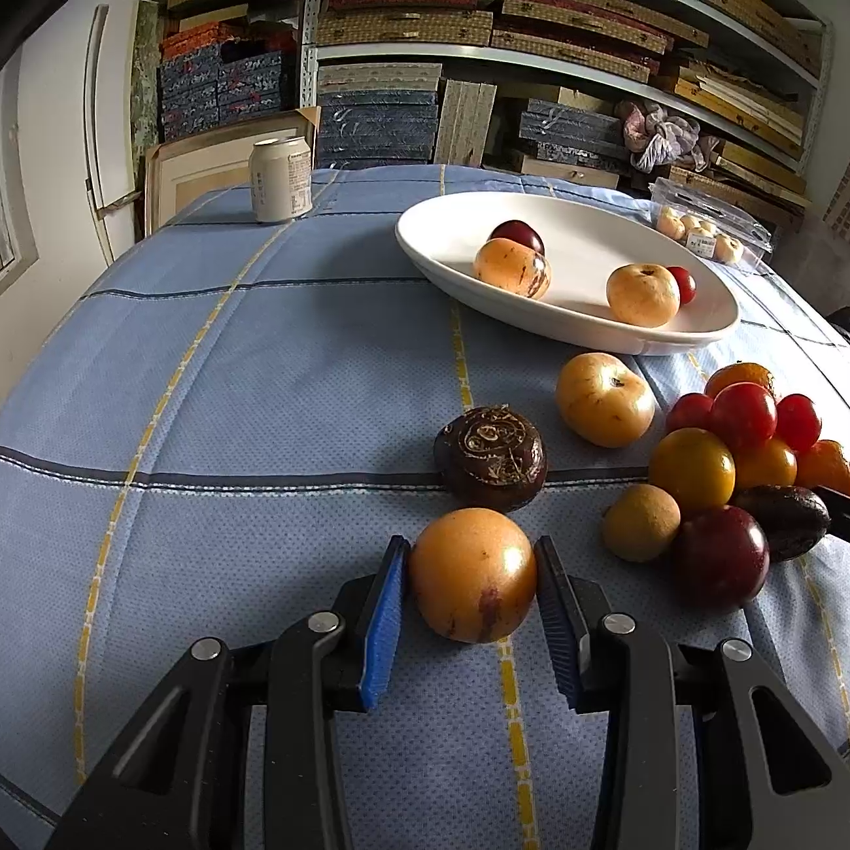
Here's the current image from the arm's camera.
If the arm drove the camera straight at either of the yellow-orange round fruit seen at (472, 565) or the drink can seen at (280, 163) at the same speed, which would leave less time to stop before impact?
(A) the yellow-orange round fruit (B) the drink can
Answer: A
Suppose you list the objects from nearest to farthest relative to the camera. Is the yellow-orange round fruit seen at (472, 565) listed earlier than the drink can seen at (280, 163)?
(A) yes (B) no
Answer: A
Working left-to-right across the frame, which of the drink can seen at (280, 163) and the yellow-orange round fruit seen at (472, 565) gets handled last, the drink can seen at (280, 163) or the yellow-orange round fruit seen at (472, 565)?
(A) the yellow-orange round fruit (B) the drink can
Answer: A
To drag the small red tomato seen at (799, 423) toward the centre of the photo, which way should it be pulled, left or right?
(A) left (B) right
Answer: A
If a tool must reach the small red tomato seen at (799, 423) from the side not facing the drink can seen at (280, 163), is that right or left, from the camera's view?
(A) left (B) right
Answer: B
